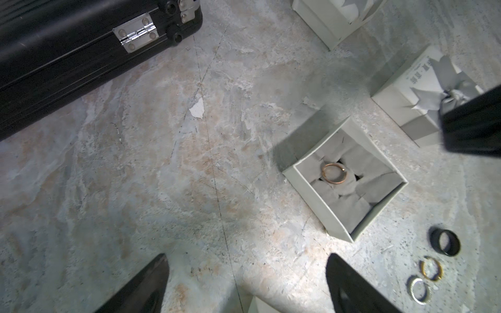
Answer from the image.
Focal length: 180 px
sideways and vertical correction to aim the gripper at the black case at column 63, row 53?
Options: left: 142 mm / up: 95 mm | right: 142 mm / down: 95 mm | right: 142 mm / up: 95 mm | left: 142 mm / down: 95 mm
left: 142 mm / up: 95 mm
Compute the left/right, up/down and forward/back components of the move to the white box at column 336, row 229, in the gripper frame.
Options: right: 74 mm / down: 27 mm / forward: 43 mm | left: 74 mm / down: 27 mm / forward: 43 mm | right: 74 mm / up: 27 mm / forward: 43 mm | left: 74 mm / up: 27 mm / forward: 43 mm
right: 74 mm / down: 27 mm / forward: 43 mm
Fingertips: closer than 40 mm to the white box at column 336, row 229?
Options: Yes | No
No
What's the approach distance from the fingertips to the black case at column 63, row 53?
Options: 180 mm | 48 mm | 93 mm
93 mm
